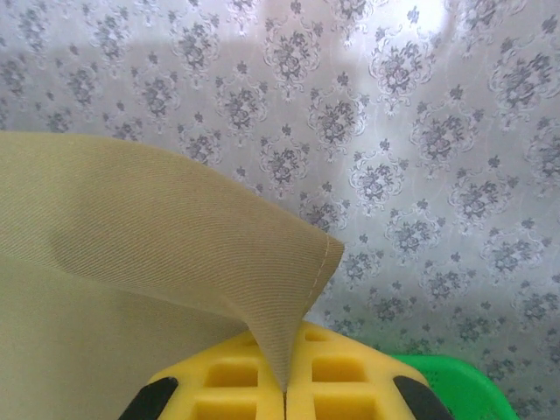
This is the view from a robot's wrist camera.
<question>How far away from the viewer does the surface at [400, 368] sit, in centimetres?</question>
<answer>Its depth is about 6.6 centimetres.</answer>
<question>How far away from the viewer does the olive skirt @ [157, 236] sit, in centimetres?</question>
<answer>Its depth is about 6.4 centimetres.</answer>
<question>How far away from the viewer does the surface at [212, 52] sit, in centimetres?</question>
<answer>Its depth is about 39.2 centimetres.</answer>
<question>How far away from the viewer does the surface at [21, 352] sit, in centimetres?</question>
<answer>Its depth is about 12.7 centimetres.</answer>
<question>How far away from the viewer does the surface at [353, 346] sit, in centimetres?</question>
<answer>Its depth is about 7.5 centimetres.</answer>
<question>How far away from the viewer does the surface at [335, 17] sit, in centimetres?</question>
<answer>Its depth is about 34.3 centimetres.</answer>
